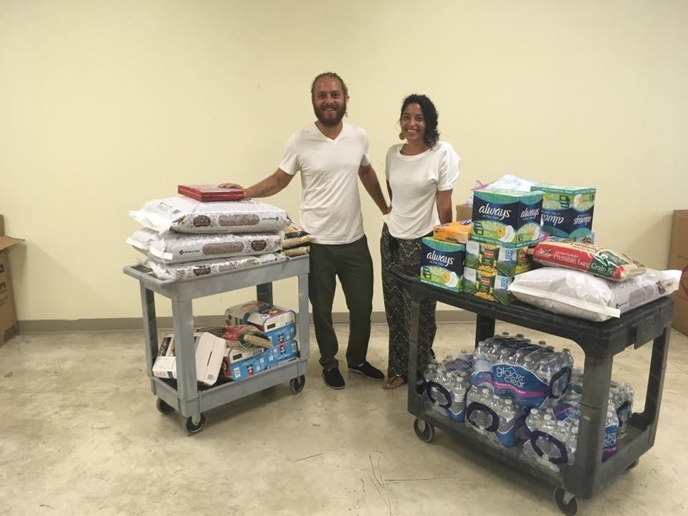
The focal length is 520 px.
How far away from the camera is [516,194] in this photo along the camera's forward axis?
191 cm

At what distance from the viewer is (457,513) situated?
6.41ft

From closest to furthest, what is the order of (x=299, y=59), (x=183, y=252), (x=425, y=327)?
1. (x=183, y=252)
2. (x=425, y=327)
3. (x=299, y=59)

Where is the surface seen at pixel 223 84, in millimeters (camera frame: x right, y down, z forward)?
(-830, -1194, 3598)

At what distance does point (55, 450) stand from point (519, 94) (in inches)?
139

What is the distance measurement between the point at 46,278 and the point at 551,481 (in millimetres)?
3496

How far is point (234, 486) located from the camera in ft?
6.93

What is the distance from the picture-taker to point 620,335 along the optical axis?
1.76m

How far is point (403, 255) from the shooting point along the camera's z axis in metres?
2.73

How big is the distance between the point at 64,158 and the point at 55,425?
6.25 ft

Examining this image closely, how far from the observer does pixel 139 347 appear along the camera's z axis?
3.58m

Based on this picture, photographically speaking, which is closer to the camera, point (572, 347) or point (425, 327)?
point (425, 327)

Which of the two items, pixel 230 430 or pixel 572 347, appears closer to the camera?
pixel 230 430

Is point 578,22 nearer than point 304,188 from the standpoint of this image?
No

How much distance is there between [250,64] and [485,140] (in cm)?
175

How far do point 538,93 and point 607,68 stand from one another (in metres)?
0.51

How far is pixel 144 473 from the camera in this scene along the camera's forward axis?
2201 millimetres

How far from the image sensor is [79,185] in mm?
3658

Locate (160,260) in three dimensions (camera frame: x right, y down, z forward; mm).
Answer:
(-796, 11, 2275)

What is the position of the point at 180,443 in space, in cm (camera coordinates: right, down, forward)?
(-75, 86, 241)

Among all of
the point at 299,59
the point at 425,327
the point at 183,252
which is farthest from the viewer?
the point at 299,59

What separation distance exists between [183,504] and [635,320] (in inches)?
70.4

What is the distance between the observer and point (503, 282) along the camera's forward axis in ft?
6.39
